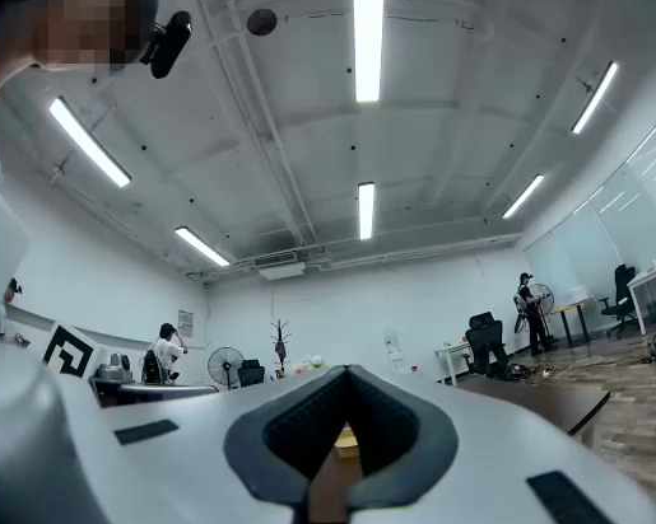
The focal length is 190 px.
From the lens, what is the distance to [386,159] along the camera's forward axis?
2677 mm

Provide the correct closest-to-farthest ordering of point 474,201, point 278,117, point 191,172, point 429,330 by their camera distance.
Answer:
point 278,117, point 191,172, point 429,330, point 474,201

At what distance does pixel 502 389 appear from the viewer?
54.6 cm

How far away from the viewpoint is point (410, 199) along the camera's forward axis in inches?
138.14

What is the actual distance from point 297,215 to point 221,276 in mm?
2409

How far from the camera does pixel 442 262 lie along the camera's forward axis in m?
3.81

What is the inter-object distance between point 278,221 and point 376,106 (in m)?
2.34

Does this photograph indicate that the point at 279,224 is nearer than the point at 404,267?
Yes

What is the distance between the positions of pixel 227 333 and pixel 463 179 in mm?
5814

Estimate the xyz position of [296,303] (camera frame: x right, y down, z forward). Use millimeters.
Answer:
(-669, 856, 3948)

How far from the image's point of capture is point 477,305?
3.24 m

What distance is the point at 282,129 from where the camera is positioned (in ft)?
6.70

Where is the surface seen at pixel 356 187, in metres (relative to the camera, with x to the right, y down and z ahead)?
(0.453, -1.257, 3.104)

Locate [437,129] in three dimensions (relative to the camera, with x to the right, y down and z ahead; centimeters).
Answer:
(152.4, -195.8, 221.0)

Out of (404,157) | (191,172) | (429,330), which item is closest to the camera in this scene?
(191,172)

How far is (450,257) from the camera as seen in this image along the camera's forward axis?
3.83 meters

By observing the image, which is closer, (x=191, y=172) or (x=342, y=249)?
(x=191, y=172)

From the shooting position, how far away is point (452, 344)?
9.879 ft

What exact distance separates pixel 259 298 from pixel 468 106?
5005 mm

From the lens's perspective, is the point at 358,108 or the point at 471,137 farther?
the point at 471,137

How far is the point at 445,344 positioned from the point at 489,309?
56.54 inches

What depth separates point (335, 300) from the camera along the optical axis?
3845mm

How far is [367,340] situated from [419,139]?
3505 millimetres
